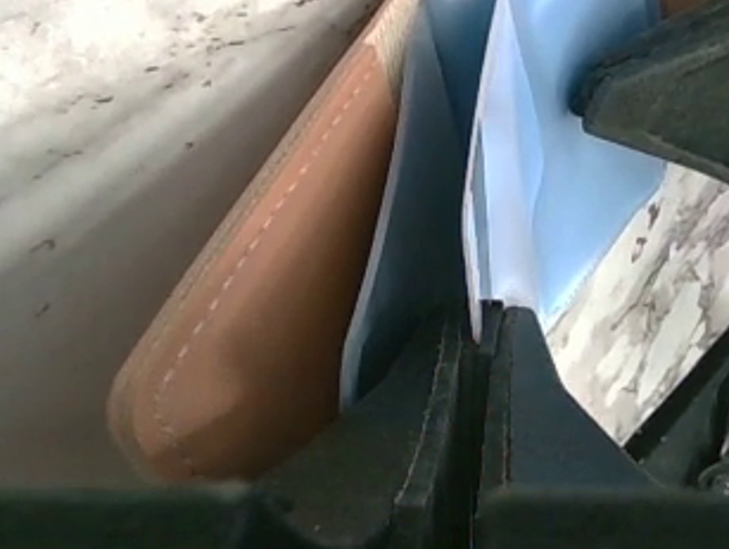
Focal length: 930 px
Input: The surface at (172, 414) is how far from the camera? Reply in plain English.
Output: I'd estimate 12.0 centimetres.
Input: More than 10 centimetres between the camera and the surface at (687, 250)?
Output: yes
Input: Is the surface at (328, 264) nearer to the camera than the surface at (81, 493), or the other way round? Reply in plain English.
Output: The surface at (81, 493), it seems.
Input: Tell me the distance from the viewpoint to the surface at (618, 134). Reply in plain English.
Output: It's 17.8 centimetres away.
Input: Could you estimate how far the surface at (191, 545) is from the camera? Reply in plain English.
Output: 3.5 centimetres.
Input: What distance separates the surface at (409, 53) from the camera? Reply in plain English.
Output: 13.8 centimetres from the camera.
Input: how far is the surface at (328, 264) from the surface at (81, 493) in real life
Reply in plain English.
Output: About 10.1 centimetres apart.
